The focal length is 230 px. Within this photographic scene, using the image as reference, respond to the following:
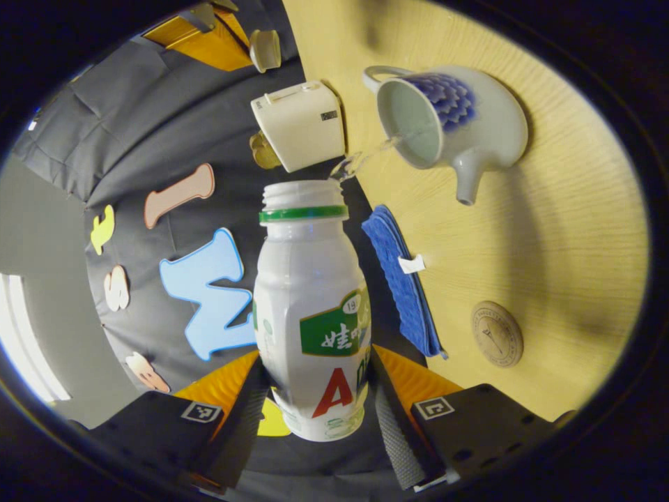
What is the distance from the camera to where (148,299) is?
56.2cm

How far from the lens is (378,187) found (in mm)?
421

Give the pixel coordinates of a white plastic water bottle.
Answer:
(313, 293)

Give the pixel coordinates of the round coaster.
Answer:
(496, 333)

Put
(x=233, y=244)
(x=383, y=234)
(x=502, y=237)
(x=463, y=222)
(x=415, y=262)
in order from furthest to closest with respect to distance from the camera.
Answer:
(x=233, y=244), (x=383, y=234), (x=415, y=262), (x=463, y=222), (x=502, y=237)

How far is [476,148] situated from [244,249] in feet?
1.835

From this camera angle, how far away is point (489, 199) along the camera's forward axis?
0.146m

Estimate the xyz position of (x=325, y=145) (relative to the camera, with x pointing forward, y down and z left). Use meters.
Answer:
(0.431, -0.258, 0.015)

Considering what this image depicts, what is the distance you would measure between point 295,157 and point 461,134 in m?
0.435

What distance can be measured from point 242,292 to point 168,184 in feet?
1.589

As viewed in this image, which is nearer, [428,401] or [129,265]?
[428,401]

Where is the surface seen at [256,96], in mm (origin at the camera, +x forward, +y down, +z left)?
(531, -582, 237)

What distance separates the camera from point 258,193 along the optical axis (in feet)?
1.803

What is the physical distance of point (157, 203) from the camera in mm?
558

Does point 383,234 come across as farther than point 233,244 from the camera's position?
No

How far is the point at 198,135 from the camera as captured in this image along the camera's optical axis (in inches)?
21.52

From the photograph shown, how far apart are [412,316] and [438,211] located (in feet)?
0.931

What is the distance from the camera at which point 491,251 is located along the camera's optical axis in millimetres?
170

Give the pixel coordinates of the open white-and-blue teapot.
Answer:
(480,125)

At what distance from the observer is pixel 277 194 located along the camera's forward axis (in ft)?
0.288
